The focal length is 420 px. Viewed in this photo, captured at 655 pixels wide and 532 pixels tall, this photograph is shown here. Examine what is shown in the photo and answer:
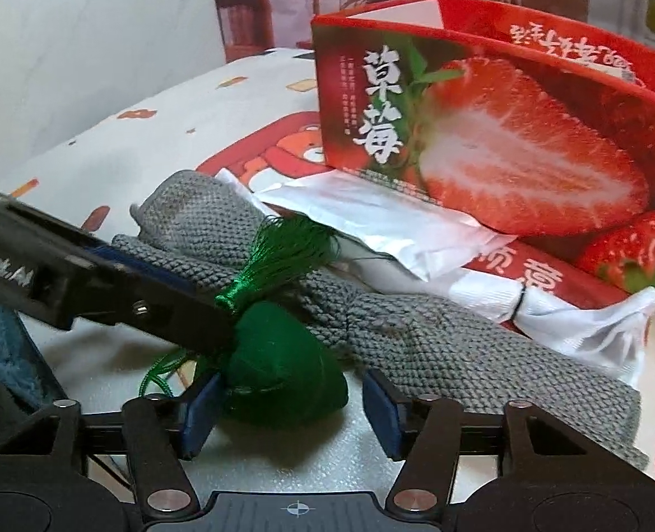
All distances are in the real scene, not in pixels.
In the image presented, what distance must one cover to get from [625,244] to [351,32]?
8.79 inches

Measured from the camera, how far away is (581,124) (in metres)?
0.192

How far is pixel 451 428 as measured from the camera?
0.269ft

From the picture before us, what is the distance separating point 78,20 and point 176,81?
375 mm

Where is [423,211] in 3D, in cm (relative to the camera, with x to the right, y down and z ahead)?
(6.6, -3.7, 28.1)

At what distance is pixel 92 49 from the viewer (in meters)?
0.972

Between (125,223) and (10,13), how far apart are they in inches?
44.64

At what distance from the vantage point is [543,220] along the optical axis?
0.245 m

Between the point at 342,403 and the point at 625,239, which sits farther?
the point at 625,239

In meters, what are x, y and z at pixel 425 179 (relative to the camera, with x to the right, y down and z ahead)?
(0.071, -0.062, 0.291)

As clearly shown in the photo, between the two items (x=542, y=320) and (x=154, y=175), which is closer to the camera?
(x=542, y=320)

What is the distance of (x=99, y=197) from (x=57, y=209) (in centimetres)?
4.9

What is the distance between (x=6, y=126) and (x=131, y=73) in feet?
1.499

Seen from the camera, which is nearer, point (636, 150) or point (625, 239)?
point (636, 150)

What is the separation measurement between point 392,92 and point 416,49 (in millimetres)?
38

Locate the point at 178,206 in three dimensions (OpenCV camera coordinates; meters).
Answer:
(-0.087, -0.036, 0.234)

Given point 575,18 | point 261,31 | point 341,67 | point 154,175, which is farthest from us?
point 261,31

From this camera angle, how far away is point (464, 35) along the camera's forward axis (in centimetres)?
20.7

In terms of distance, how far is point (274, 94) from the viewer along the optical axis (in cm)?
49.3

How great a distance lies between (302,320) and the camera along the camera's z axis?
205mm

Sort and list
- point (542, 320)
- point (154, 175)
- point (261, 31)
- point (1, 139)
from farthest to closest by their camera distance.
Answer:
point (1, 139) → point (261, 31) → point (154, 175) → point (542, 320)

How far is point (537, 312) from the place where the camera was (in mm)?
199

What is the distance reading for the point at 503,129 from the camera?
0.747 feet
